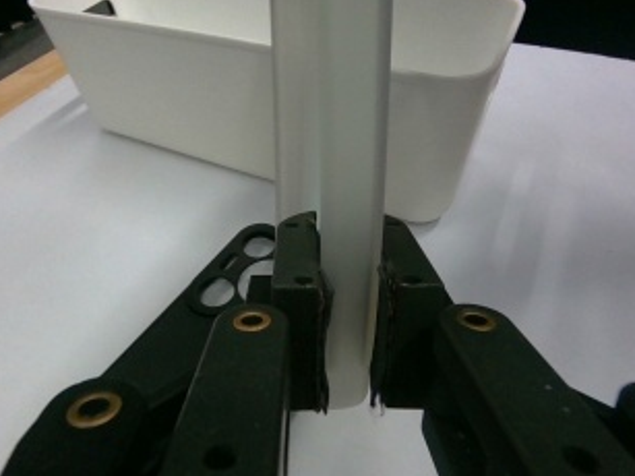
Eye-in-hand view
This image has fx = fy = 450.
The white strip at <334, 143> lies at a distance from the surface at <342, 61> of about 1.3 cm.
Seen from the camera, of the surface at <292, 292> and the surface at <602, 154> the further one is the surface at <602, 154>.
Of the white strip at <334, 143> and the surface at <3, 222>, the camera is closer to the white strip at <334, 143>.
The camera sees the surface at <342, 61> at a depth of 6.7 cm.
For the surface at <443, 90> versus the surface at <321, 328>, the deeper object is the surface at <443, 90>.
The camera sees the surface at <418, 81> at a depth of 18.7 cm.
